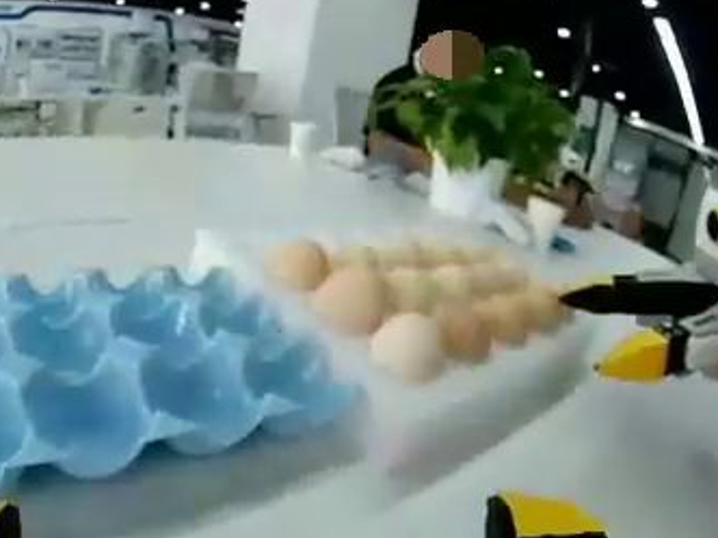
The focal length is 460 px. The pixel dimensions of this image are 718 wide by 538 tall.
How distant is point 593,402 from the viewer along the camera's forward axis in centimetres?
31.7

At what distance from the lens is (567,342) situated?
32.2cm

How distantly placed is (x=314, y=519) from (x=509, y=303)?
0.20 meters

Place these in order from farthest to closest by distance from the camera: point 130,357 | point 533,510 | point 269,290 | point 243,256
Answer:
point 243,256
point 269,290
point 130,357
point 533,510

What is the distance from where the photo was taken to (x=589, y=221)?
1350 mm

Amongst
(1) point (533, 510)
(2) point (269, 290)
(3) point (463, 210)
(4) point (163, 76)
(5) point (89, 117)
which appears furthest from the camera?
(4) point (163, 76)

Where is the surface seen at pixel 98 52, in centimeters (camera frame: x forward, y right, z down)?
(416.3, -277.1, -252.7)

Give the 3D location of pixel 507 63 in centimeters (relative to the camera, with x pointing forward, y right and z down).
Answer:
(73.2, 28.0, -35.6)

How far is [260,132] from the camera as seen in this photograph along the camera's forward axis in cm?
316.6

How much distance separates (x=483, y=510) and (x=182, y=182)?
58.4 cm

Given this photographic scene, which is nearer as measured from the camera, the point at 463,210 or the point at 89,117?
the point at 463,210

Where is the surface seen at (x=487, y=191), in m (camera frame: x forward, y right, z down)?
(0.835, 0.246, -0.144)

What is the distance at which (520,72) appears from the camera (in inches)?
28.65

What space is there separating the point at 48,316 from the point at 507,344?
264 mm

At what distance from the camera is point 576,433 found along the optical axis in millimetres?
274

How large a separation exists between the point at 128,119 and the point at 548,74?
14.373 ft

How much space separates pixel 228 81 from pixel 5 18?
3.50 meters

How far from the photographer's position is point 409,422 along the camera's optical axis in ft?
0.65

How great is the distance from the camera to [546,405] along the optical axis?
0.29 m

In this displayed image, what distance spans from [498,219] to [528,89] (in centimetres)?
24.3

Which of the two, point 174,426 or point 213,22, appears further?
point 213,22

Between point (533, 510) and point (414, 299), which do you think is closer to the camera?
point (533, 510)

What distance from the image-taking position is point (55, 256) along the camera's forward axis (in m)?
0.31
